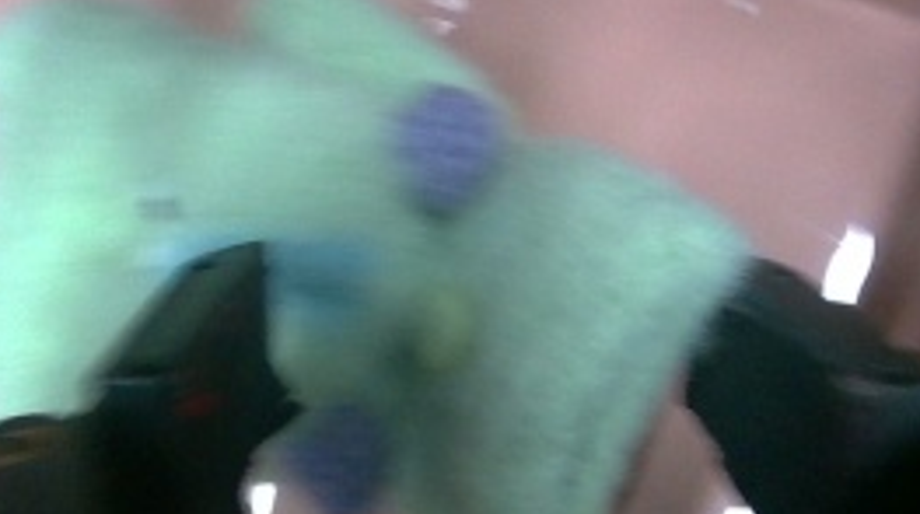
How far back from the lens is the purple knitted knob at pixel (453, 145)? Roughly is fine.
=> 0.10 metres.
